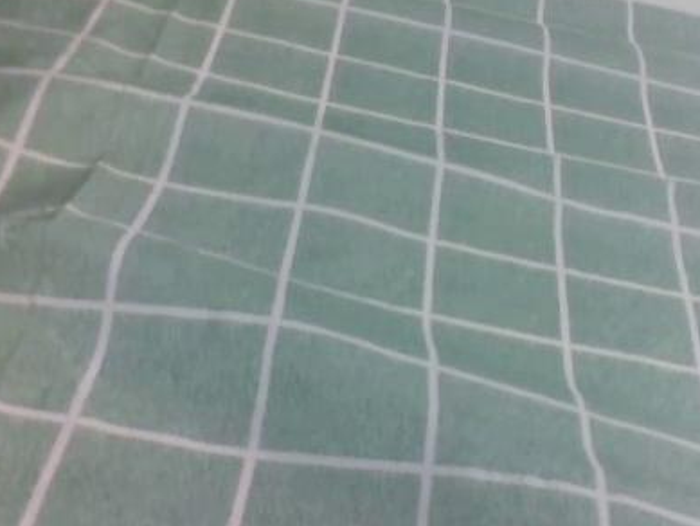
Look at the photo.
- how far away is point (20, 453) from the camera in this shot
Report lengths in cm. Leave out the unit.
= 28.6
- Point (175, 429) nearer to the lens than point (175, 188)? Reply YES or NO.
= YES
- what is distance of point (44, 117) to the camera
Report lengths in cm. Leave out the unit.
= 39.7
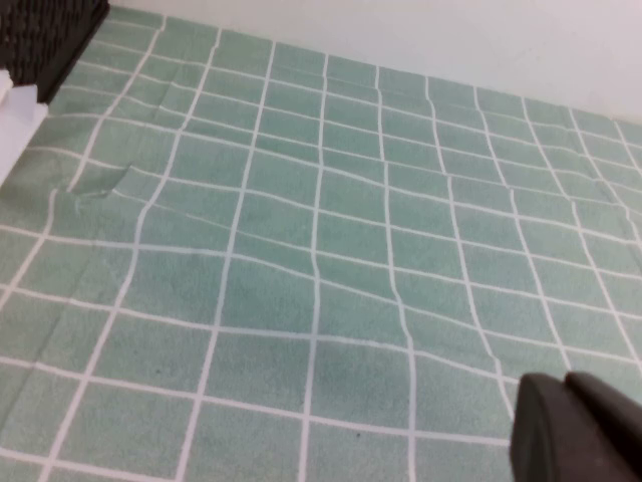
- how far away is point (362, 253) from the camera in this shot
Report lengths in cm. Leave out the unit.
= 37.3
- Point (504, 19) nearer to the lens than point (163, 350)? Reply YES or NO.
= NO
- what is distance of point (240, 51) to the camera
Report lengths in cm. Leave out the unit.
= 53.3
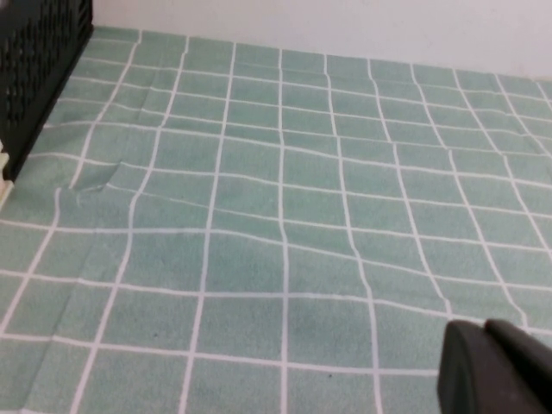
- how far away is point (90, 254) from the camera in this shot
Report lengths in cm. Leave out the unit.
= 31.2
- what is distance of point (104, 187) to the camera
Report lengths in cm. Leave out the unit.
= 35.0
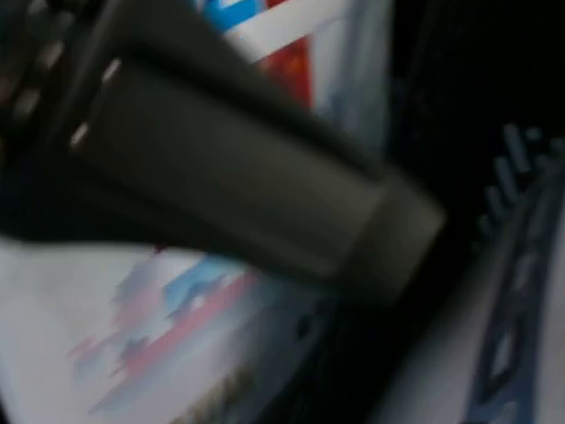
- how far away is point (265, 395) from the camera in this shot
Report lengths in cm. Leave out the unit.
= 39.2
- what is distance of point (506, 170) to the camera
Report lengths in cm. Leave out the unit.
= 44.0
